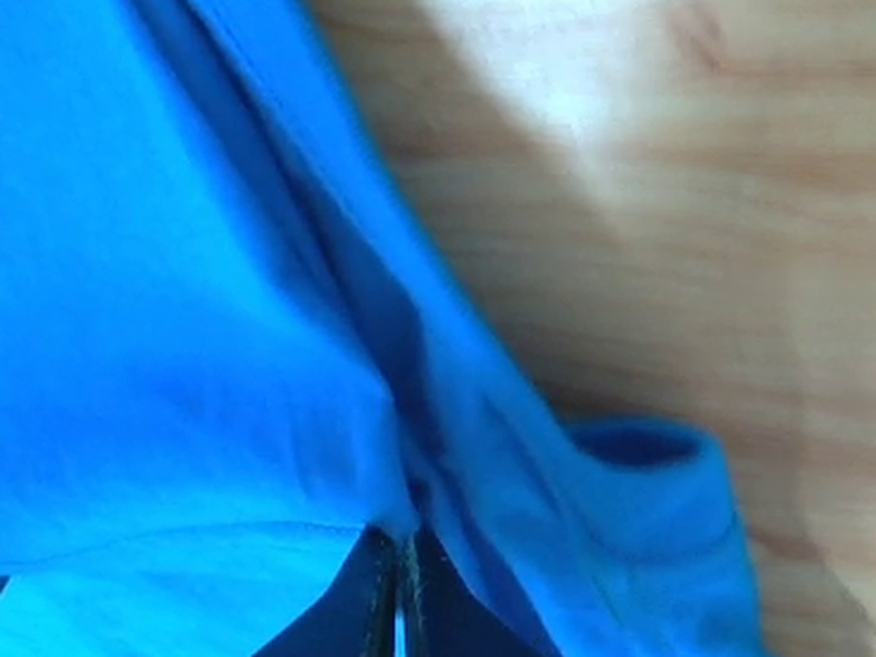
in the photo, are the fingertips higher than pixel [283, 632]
yes
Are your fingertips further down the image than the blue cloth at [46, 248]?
yes
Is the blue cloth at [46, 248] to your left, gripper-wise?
yes
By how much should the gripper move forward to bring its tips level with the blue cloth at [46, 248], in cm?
approximately 3.3 centimeters
